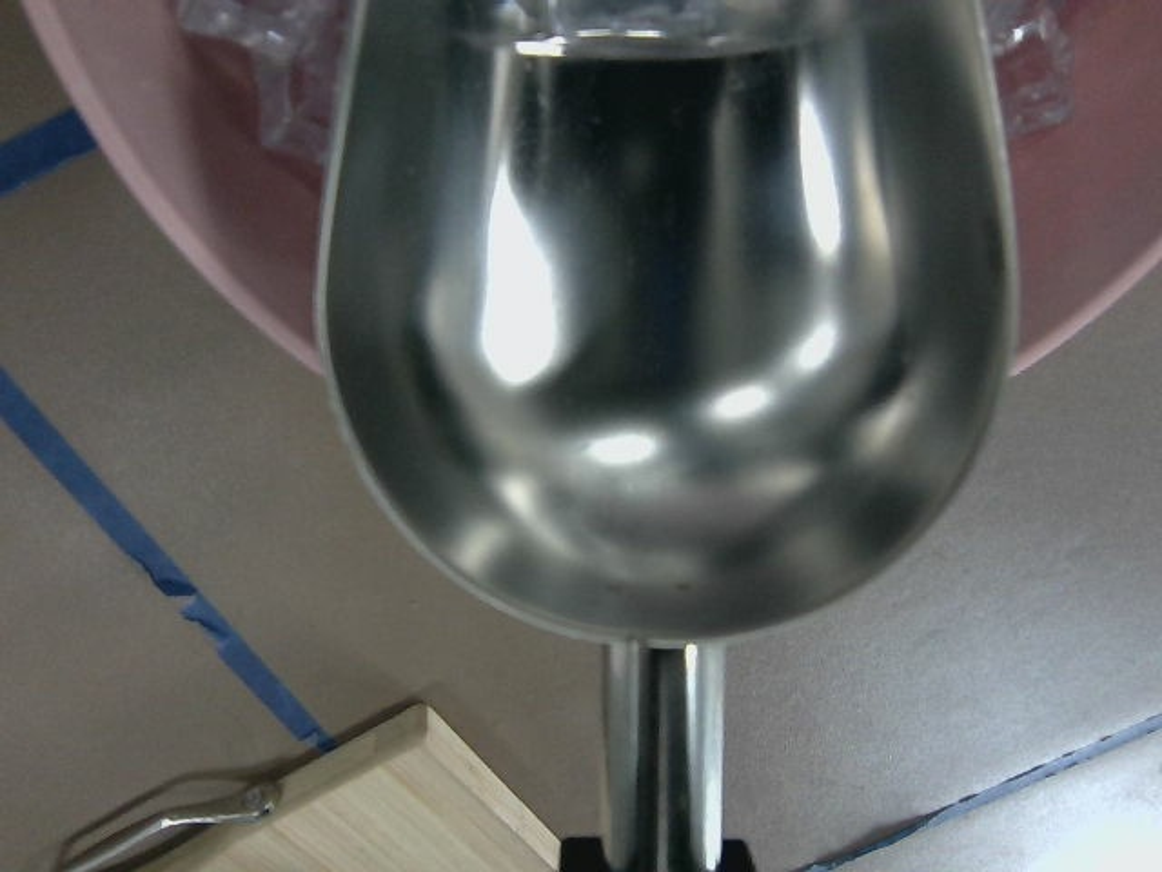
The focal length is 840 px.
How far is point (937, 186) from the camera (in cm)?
13.2
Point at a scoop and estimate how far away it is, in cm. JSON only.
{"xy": [667, 304], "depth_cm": 13.3}
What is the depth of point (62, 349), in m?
0.223
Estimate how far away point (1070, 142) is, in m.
0.164
